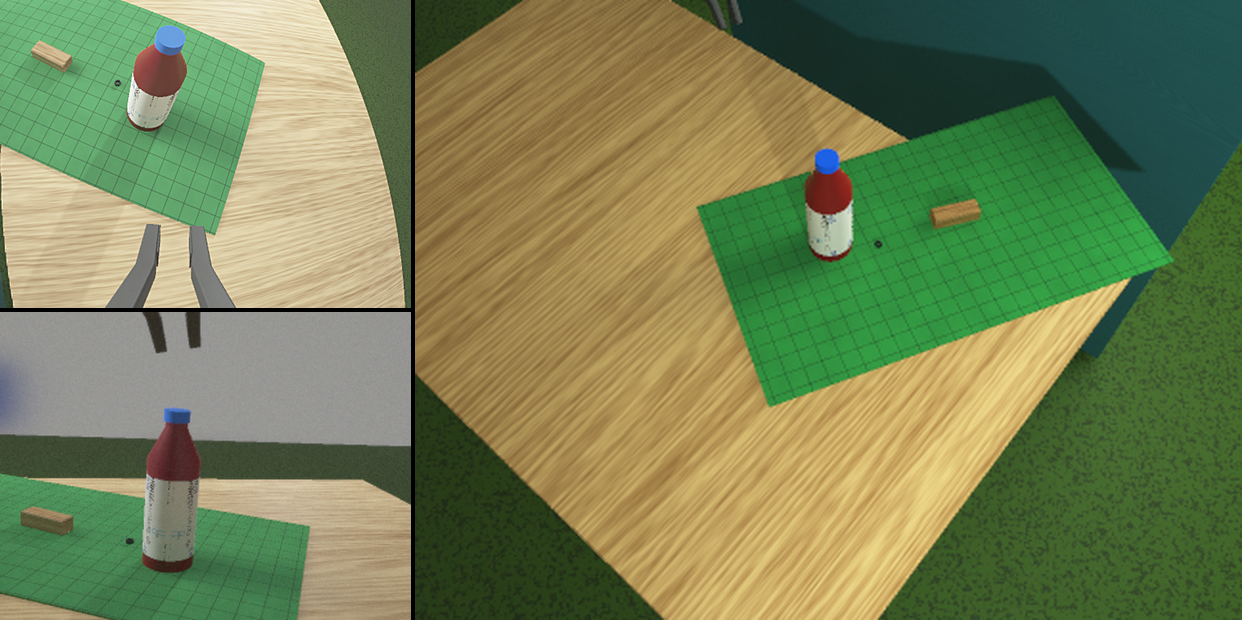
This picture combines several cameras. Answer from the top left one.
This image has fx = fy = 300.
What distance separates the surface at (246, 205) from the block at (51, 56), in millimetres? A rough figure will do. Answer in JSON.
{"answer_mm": 391}

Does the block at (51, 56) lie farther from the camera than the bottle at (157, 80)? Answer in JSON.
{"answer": true}

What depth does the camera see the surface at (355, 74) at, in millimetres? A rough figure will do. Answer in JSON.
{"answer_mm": 1896}

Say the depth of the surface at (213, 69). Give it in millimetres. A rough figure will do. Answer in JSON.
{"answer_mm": 522}

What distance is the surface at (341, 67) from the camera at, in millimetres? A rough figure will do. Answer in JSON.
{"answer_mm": 652}

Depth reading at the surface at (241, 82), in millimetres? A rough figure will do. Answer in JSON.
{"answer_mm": 532}

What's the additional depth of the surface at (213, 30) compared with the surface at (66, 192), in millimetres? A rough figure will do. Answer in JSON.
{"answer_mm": 172}

